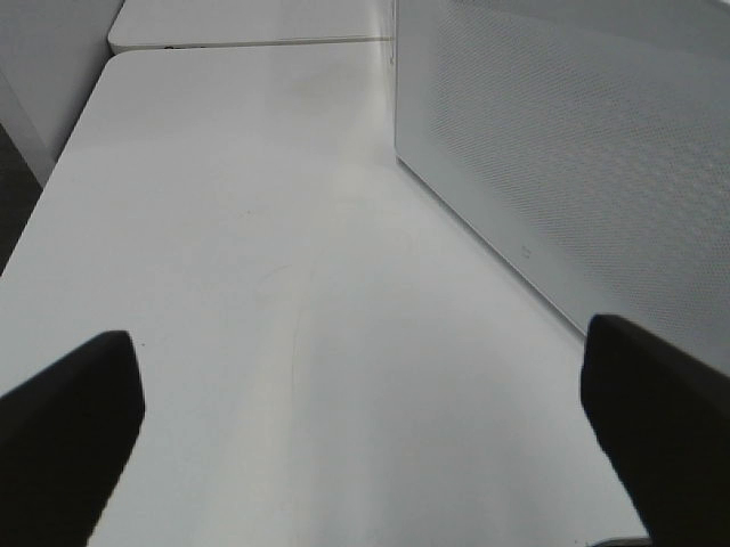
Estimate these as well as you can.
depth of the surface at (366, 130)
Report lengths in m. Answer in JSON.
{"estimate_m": 0.585}

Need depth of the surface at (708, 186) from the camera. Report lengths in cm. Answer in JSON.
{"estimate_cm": 27.1}

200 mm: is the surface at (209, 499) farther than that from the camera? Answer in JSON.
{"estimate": true}

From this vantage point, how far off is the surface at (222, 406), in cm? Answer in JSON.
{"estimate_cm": 39.0}

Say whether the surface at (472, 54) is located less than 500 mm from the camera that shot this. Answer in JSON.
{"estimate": true}

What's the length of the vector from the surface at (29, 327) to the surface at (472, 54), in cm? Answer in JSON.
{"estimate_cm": 38.9}

